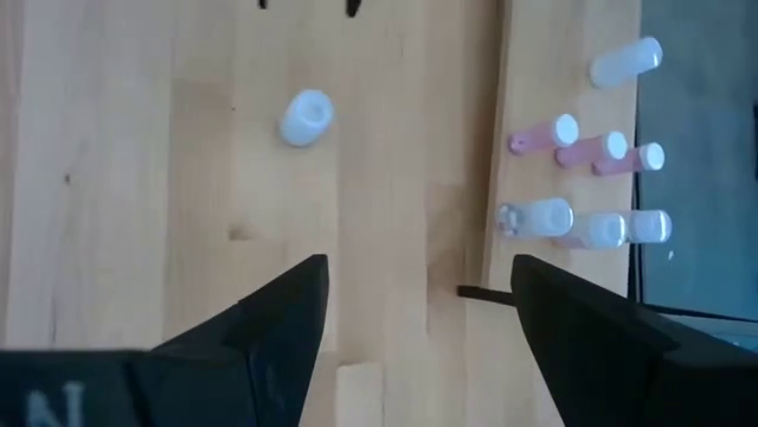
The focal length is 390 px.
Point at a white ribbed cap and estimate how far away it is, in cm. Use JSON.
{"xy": [306, 120], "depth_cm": 28.8}
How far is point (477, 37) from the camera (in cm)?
42.9
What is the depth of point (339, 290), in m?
0.353
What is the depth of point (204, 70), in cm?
31.8
